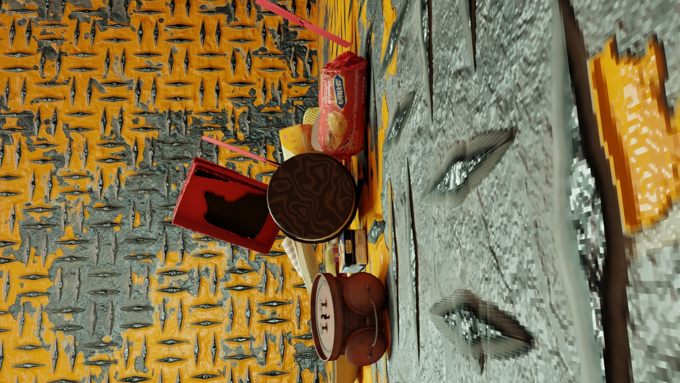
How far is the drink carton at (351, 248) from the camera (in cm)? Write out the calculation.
Edges: (352, 229), (353, 273)
Actual size ~ 7.9 cm
Apparent size = sqrt((353 - 352)**2 + (273 - 229)**2) = 44 px
Focal length ~ 490 px
Distance = focal length * actual size / apparent size = 490 * 7.9 / 44 = 88.0 cm
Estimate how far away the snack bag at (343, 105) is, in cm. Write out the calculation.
Edges: (346, 51), (341, 160)
Actual size ~ 17.7 cm
Apparent size = sqrt((346 - 341)**2 + (160 - 51)**2) = 109 px
Distance = focal length * actual size / apparent size = 490 * 17.7 / 109 = 79.6 cm
